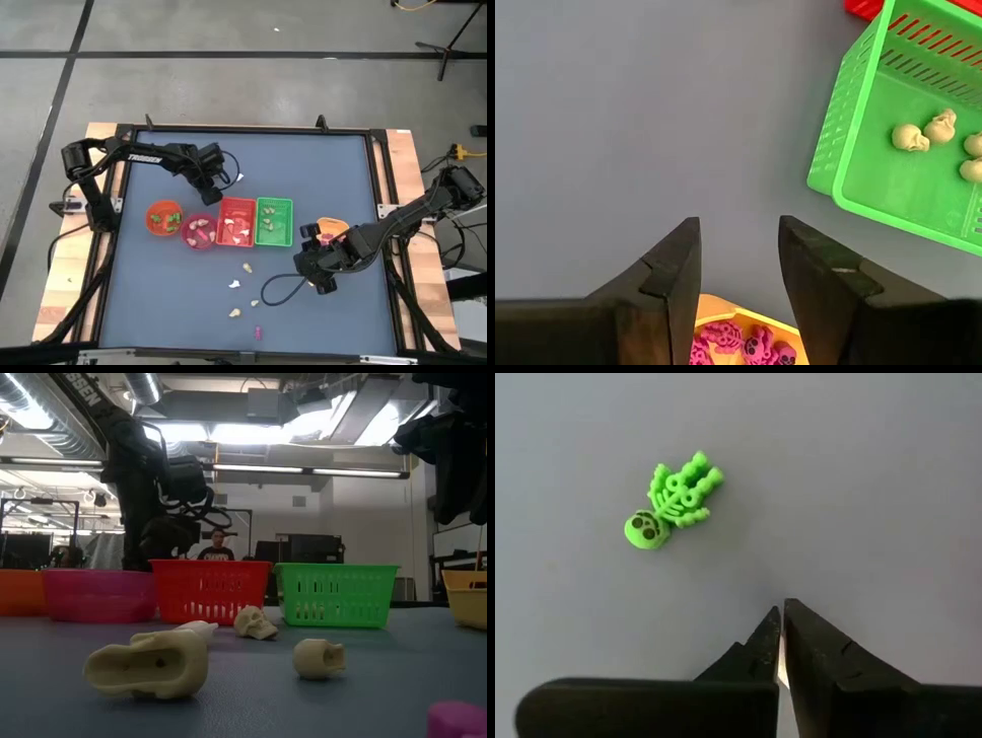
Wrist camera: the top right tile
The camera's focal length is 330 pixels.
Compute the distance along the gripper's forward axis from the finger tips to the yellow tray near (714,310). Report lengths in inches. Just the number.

1.1

